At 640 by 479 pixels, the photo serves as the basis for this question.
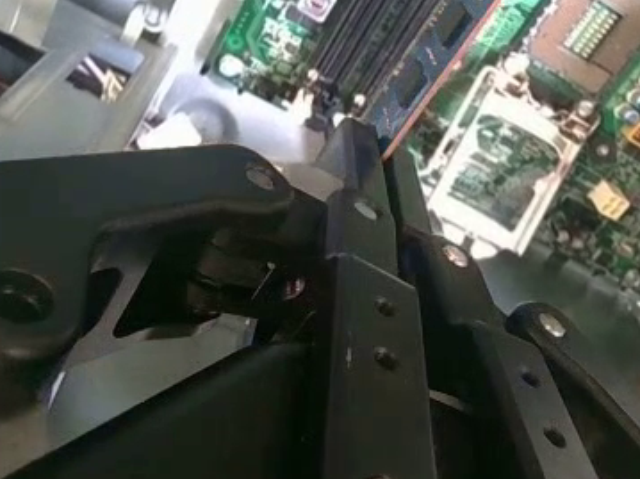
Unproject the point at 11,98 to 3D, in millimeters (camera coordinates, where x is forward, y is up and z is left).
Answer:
(192, 39, 84)

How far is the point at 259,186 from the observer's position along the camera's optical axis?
0.112 meters

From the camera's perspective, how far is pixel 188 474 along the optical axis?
6.7cm

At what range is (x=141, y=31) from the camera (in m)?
0.254

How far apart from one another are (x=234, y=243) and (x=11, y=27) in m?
0.150

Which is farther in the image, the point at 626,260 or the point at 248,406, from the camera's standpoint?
the point at 626,260

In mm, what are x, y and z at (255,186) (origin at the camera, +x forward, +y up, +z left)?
(111, 9, 10)

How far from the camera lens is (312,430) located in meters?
0.073

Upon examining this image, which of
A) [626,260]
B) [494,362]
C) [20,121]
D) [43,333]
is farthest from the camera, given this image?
[626,260]

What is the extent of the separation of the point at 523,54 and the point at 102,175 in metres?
0.209

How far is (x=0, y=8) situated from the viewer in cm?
21.1

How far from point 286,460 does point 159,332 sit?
0.129 ft

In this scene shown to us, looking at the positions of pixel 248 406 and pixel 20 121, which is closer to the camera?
pixel 248 406

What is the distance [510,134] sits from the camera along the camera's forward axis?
0.280 meters

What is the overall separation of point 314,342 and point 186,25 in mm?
202

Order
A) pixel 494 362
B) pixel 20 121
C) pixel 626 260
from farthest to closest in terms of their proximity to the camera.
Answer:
pixel 626 260 → pixel 20 121 → pixel 494 362

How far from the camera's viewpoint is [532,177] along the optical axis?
289 mm

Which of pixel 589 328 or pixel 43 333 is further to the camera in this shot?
pixel 589 328

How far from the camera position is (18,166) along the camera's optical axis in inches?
3.38

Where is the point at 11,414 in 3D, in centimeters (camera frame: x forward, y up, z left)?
(7.0, -1.7, 3.0)

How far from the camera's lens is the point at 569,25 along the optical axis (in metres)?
0.254

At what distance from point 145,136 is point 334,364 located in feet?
0.637

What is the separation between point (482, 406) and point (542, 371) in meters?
0.012
